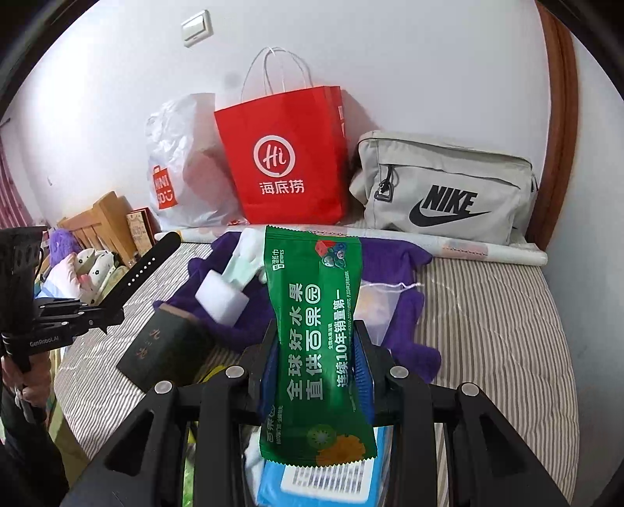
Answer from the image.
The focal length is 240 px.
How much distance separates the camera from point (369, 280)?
0.344 meters

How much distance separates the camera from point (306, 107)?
0.335 meters

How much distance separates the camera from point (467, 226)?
0.339 meters

